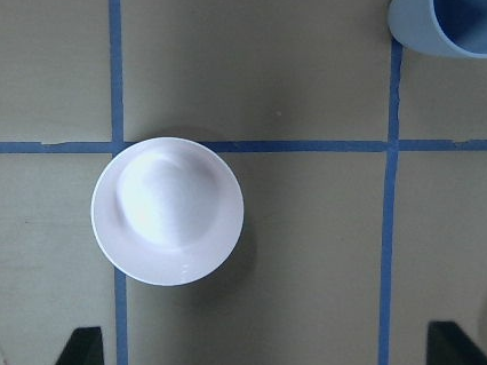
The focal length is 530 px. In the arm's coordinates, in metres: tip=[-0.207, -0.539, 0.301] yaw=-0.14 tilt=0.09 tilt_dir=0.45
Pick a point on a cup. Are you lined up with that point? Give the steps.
Cup: at (470, 5)
Where the gripper would land: (212, 191)
Offset right in the picture ≈ 0.204 m
Offset up in the picture ≈ 0.147 m
Picture right, in the arm's axes = (cos(yaw), sin(yaw)) = (cos(-0.14), sin(-0.14)) = (0.990, -0.140)
Picture up, in the arm's axes = (-sin(yaw), cos(yaw)) = (0.140, 0.990)
Move = offset right × picture right + offset up × picture up = 0.204 × (0.990, -0.140) + 0.147 × (0.140, 0.990) = (0.223, 0.117) m
Goal = tip + move = (-0.207, -0.539) + (0.223, 0.117) = (0.016, -0.422) m
Length of the move = √(0.223² + 0.117²) = 0.252 m
Lined up (within 0.02 m)? 0.252 ≥ 0.02, so no
